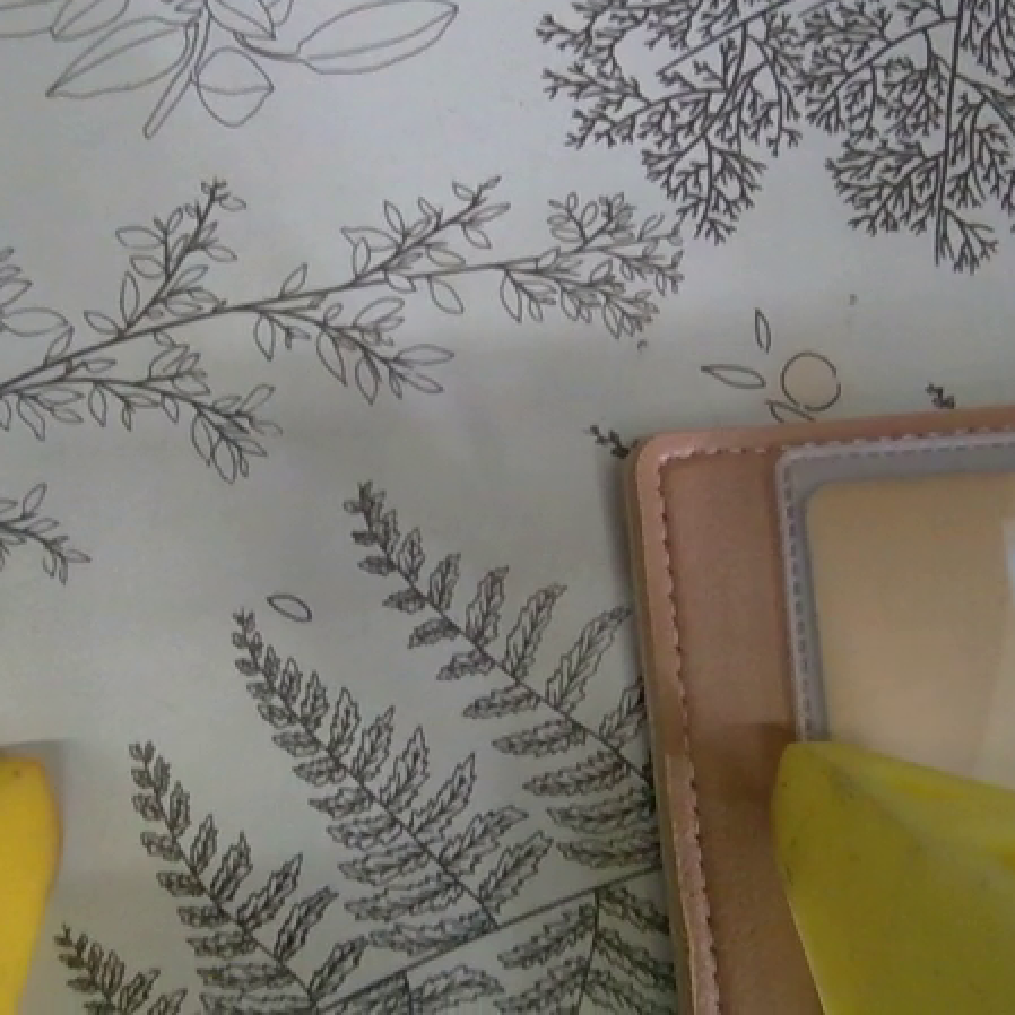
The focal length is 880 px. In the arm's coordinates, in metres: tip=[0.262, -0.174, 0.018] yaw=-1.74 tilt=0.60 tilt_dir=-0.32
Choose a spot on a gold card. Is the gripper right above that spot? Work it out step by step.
Gold card: pixel (964, 586)
Going straight down, the gripper lands at: (408, 786)
Gap right in the image ≈ 0.062 m
Gap up in the image ≈ 0.021 m
Image right, in the arm's axes = (cos(yaw), sin(yaw)) = (cos(-1.74), sin(-1.74)) = (-0.168, -0.986)
Image up, in the arm's axes = (-sin(yaw), cos(yaw)) = (0.986, -0.168)
Move = gap right × image right + gap up × image up = 0.062 × (-0.168, -0.986) + 0.021 × (0.986, -0.168) = (0.010, -0.065) m
Goal = tip + move = (0.262, -0.174) + (0.010, -0.065) = (0.272, -0.239) m
Distance to move = √(0.010² + (-0.065)²) = 0.066 m
Lined up (within 0.02 m)? 0.066 ≥ 0.02, so no
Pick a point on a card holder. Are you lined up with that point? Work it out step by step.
Card holder: pixel (762, 527)
Going straight down, the gripper lands at: (408, 786)
Gap right in the image ≈ 0.040 m
Gap up in the image ≈ 0.028 m
Image right, in the arm's axes = (cos(yaw), sin(yaw)) = (cos(-1.74), sin(-1.74)) = (-0.168, -0.986)
Image up, in the arm's axes = (-sin(yaw), cos(yaw)) = (0.986, -0.168)
Move = gap right × image right + gap up × image up = 0.040 × (-0.168, -0.986) + 0.028 × (0.986, -0.168) = (0.021, -0.044) m
Goal = tip + move = (0.262, -0.174) + (0.021, -0.044) = (0.283, -0.218) m
Distance to move = √(0.021² + (-0.044)²) = 0.049 m
Lined up (within 0.02 m)? 0.049 ≥ 0.02, so no
